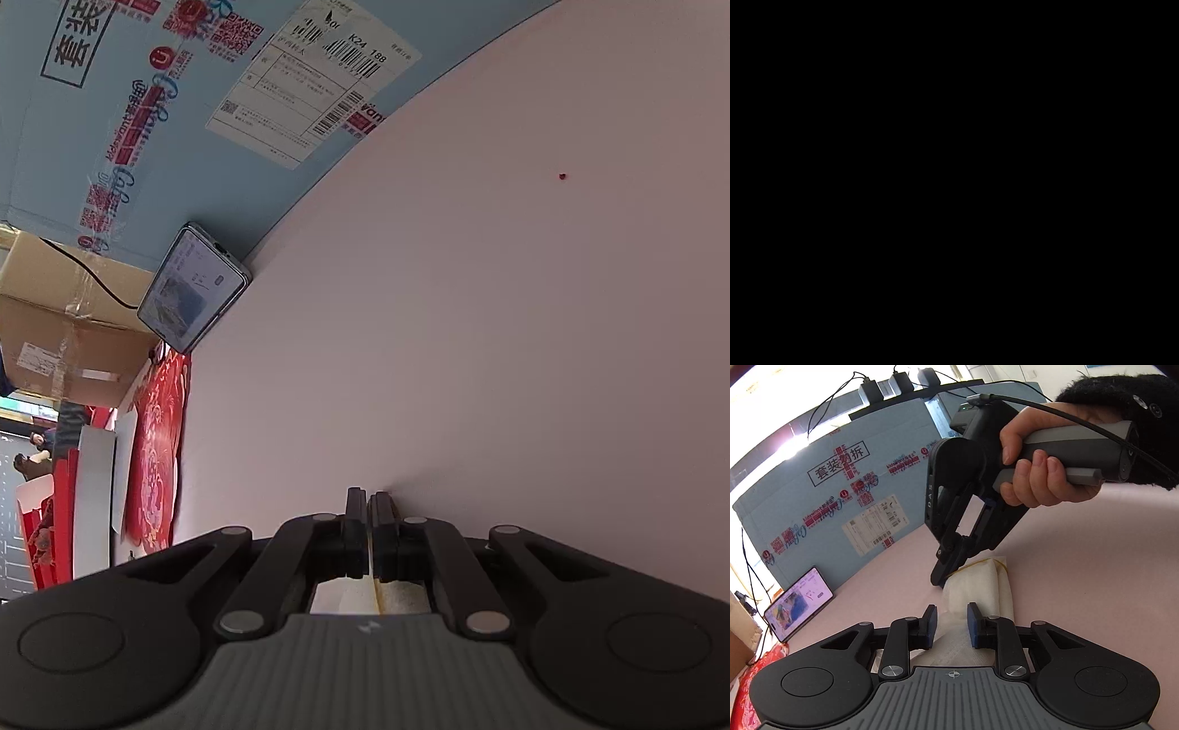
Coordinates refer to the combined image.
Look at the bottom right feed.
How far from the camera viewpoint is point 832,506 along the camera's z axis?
34.8 cm

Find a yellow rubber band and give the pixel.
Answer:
(974,563)

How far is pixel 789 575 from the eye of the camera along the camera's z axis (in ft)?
1.03

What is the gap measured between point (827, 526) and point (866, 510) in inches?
3.40

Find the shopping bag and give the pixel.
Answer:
(977, 587)

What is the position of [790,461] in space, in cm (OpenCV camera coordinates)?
(-31.4, -18.5, 27.4)

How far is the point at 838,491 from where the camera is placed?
34.9cm

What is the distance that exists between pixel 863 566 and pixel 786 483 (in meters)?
0.24

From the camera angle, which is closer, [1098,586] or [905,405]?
[1098,586]

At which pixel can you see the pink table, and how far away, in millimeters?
[1081, 589], 158 millimeters

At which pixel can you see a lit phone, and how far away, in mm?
(798, 603), 311 mm

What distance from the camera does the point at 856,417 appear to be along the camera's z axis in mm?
344

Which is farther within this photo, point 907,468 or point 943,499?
point 907,468

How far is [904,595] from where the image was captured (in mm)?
264

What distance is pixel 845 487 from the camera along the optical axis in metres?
0.36

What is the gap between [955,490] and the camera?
178 mm

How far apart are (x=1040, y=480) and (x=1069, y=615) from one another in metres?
0.11

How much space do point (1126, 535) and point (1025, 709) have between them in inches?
9.11

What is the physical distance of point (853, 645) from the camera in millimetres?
73

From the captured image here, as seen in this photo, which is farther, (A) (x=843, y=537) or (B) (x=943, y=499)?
(A) (x=843, y=537)

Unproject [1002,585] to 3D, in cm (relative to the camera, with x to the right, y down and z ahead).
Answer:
(4.2, 2.3, 17.9)

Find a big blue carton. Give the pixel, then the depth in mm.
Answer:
[842, 500], 358 mm
